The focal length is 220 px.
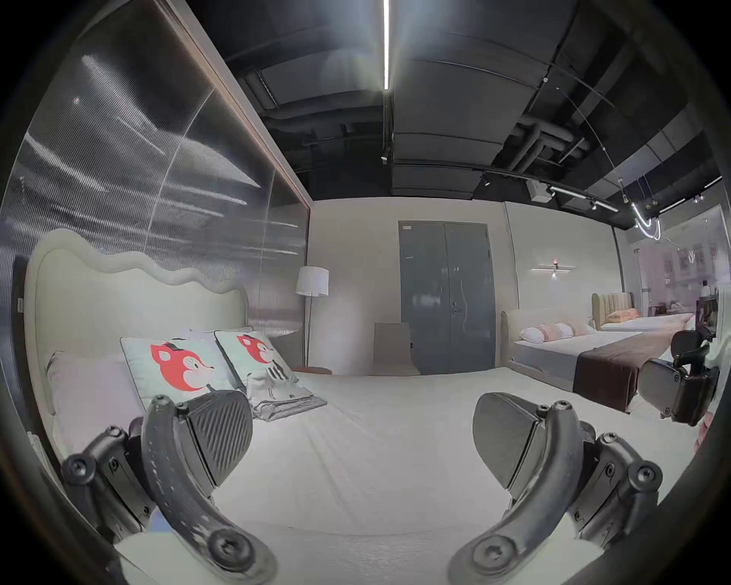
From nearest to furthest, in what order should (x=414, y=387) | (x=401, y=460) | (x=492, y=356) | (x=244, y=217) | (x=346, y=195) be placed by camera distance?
(x=401, y=460)
(x=414, y=387)
(x=244, y=217)
(x=492, y=356)
(x=346, y=195)

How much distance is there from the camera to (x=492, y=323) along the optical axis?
2849 millimetres

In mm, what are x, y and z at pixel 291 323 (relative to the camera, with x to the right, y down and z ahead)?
(-912, 383, 2539)

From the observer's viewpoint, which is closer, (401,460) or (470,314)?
(401,460)

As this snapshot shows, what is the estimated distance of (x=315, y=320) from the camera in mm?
3018

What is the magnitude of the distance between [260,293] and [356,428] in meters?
1.602

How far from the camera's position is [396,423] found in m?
0.709

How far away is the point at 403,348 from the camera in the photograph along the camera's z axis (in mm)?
2129

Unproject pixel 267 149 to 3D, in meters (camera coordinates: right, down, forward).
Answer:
(-1.026, -1.486, 1.791)

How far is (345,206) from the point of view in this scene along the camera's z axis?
3.227 m

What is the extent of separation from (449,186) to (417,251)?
1.126 m

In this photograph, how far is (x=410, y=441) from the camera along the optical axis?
1.887ft

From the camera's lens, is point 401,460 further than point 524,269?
No

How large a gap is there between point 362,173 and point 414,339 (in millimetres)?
2751

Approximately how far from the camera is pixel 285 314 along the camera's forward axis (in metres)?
2.397

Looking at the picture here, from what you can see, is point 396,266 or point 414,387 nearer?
point 414,387

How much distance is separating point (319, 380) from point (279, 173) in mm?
2256

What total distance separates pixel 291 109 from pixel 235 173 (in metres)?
1.559

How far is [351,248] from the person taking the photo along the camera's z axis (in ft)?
10.272

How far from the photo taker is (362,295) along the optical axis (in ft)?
9.932

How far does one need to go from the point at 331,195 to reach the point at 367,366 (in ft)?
8.865

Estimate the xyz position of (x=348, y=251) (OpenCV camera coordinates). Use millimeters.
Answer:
(-248, -591, 3127)

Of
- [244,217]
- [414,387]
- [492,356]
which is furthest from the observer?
[492,356]
